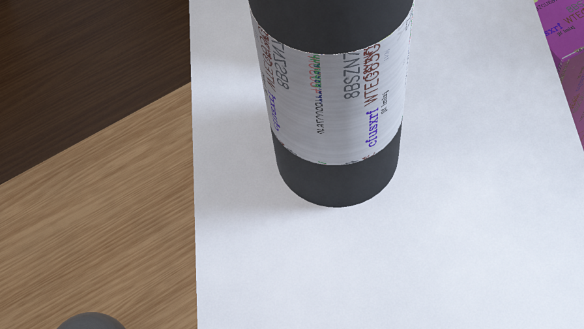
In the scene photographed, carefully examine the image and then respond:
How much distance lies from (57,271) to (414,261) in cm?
41.7

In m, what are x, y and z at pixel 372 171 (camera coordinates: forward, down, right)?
(0.335, 0.003, 0.036)

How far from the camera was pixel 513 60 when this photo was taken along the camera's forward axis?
0.39 metres

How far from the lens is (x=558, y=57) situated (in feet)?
1.57

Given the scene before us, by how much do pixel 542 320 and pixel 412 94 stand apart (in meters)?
0.13

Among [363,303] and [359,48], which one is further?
[363,303]

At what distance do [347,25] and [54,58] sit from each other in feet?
5.32

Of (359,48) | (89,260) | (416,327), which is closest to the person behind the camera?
(359,48)

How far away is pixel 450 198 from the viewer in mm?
354

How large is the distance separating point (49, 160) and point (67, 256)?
10.5 cm

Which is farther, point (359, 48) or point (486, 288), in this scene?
point (486, 288)

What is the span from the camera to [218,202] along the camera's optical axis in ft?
1.19

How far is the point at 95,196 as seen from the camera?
0.70 m

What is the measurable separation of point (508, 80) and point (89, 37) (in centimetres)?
152.7

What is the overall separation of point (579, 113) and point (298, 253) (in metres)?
0.31

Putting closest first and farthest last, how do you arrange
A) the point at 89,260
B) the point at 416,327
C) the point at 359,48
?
1. the point at 359,48
2. the point at 416,327
3. the point at 89,260

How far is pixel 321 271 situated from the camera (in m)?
0.34

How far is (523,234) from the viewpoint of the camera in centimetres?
34.3

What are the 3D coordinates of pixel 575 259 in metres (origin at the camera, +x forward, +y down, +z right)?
(0.335, 0.042, 0.125)

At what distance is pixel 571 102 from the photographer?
0.54 metres

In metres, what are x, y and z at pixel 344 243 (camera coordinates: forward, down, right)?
(0.346, 0.036, 0.024)

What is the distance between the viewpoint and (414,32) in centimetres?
40.5
